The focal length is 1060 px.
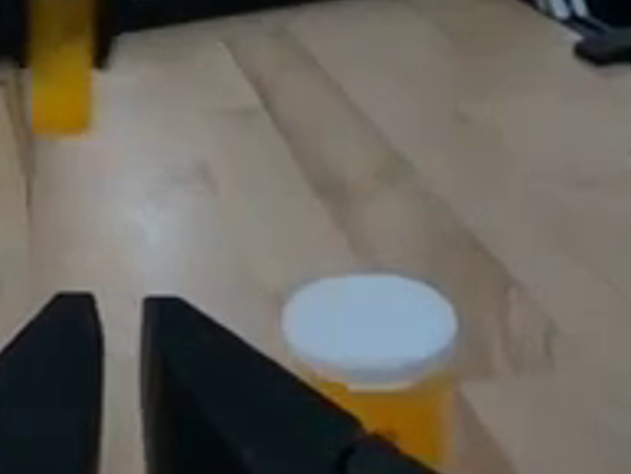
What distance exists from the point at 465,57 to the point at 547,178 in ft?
0.51

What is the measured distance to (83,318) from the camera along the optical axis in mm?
98

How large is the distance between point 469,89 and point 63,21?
32.5 cm

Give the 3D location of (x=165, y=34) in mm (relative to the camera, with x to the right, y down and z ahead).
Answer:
(-104, -139, 723)

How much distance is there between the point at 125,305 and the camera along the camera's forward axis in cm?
42.9

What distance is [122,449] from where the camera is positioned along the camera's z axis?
0.35 metres

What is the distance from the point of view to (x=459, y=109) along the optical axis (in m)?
0.59

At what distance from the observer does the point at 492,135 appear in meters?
0.56

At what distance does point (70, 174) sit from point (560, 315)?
0.25m

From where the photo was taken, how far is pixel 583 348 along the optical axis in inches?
15.96

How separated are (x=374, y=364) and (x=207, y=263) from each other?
0.18m

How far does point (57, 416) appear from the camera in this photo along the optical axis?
7.5 cm

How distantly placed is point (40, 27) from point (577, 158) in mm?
290

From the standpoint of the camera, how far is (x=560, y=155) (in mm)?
538

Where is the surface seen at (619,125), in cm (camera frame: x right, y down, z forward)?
(14.1, -5.5, 56.1)

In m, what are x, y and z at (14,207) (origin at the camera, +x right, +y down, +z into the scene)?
(-0.148, -0.014, 0.508)

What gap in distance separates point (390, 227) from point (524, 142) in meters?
0.10

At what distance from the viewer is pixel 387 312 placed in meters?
0.31
